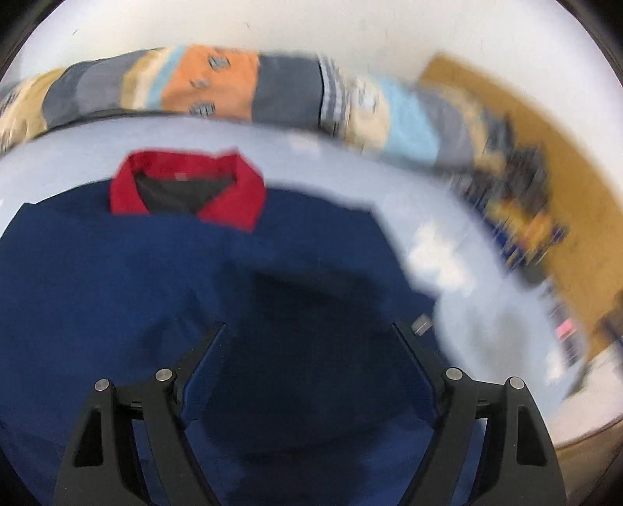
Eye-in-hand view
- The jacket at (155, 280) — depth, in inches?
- It's roughly 5.5 inches from the lens.
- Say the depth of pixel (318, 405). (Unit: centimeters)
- Estimated at 13.9 centimeters.
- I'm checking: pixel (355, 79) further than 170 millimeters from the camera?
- yes
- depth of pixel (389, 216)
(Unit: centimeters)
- Pixel (389, 216) sits about 33.8 centimeters away.
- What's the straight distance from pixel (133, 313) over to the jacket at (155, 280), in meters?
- About 0.028 meters.
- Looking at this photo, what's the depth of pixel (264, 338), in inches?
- Somewhere near 6.0 inches.
